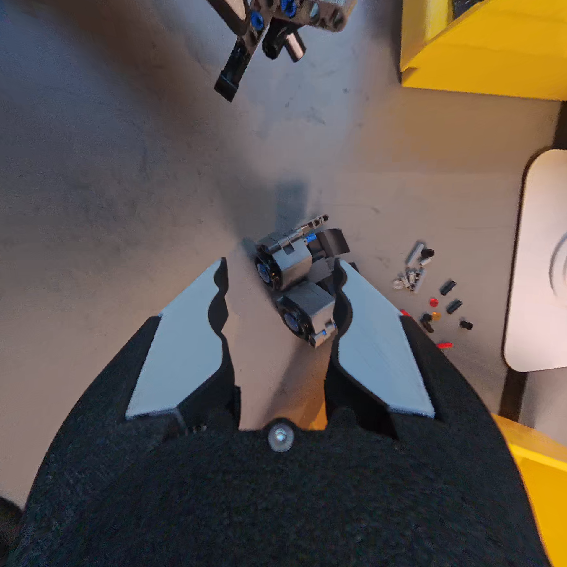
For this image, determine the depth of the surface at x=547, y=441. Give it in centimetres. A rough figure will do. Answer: Around 23 centimetres.
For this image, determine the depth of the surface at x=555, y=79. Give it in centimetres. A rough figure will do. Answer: That's 19 centimetres.
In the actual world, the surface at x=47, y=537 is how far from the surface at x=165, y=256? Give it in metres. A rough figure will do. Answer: Roughly 0.17 metres.
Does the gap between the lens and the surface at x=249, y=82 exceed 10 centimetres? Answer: Yes
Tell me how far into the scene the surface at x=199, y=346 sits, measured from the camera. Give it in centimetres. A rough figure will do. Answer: Close to 8 centimetres.
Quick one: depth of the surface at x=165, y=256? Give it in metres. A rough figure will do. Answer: 0.19 metres from the camera.
